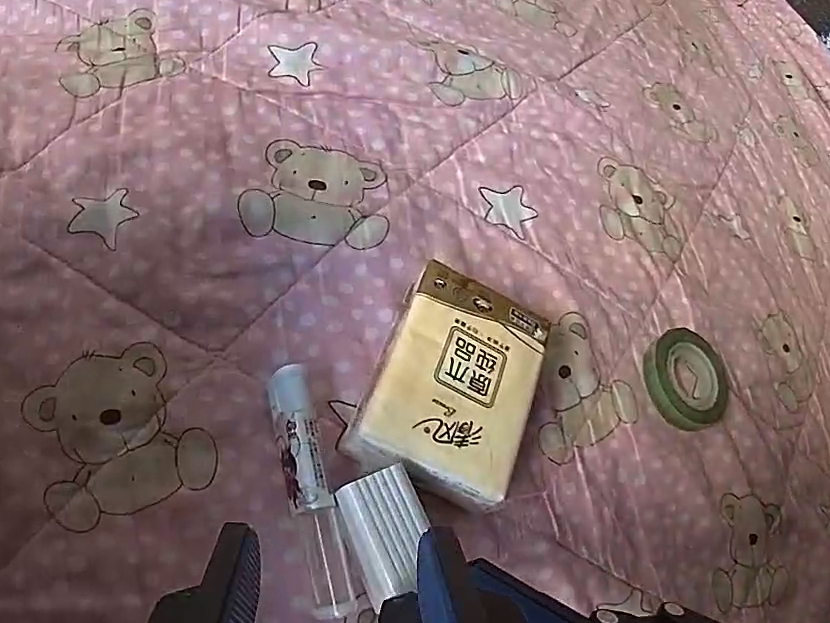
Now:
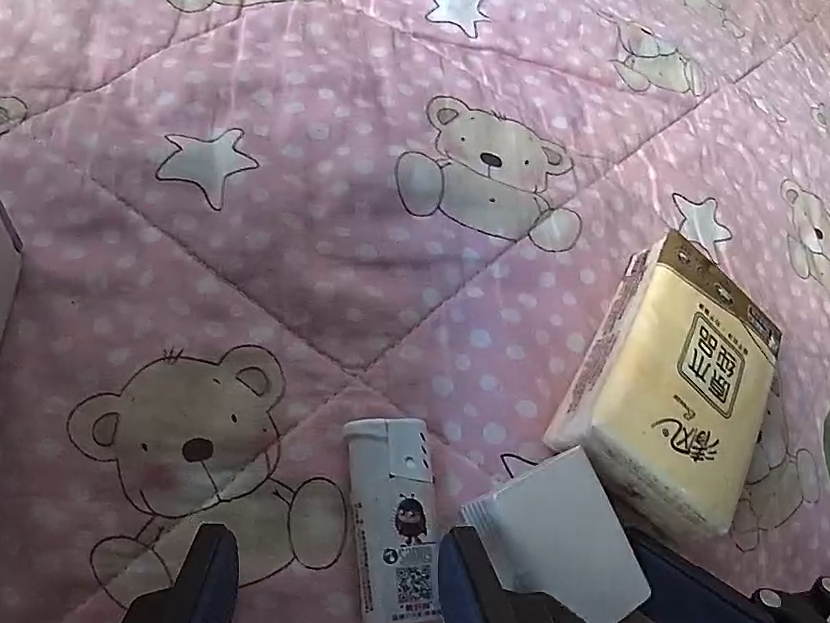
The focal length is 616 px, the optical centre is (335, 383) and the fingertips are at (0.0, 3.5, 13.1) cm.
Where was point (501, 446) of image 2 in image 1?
[326, 396]
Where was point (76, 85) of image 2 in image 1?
[4, 165]
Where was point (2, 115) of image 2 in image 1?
out of view
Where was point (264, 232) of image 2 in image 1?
[145, 261]
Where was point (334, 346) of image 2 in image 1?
[200, 336]
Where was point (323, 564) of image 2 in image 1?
[202, 485]
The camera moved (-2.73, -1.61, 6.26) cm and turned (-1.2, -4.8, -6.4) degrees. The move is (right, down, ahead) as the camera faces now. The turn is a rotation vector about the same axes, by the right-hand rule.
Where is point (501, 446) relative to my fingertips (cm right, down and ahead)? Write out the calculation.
Same point in image 1: (326, 396)
Lens distortion: small
With the camera's turn undone = (326, 396) rotated by (1.2, 4.8, 6.4) degrees = (377, 385)
Parallax in x = 377 - 501 = -124 px
Pixels from centre = 377 - 335 = 42 px
Depth = (focal length · move right - pixels from centre · move ahead) / parallax = (616 · (-2.73) - 42 · 6.26) / (-124) = (-1681.68 - 262.92) / (-124) = -1944.6 / (-124) = 15.7 cm
Right of the camera = (x - centre x) · depth / focal length = (501 - 335) · 15.7 / 616 = 4.2 cm
Down from the camera = (y - centre y) · depth / focal length = (446 - 383) · 15.7 / 616 = 1.6 cm
From the fingertips = (right, down, depth) - fingertips = (4.2, 1.6, 15.7) - (0.0, 3.5, 13.1) = (4.2, -1.9, 2.6) cm
Would the fingertips close on that exact spot? no
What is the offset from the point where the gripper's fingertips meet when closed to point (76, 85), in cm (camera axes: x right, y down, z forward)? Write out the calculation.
Same point in image 1: (4, 165)
Lens distortion: too large to triangulate
Depth by eye ≈ 16.2 cm
Right of the camera ≈ -8.0 cm
Down from the camera ≈ -9.2 cm
From the fingertips = (right, down, depth) - fingertips = (-8.0, -9.2, 16.2) - (0.0, 3.5, 13.1) = (-8.0, -12.7, 3.1) cm
Would the fingertips close on that exact spot? no
